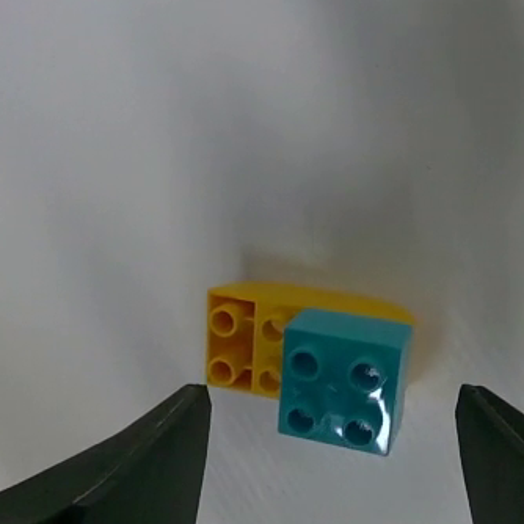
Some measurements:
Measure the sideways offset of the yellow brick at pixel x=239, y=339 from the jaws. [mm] 28 mm left
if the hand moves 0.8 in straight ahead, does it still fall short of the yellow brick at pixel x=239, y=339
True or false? true
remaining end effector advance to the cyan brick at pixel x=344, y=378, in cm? 0.7 cm
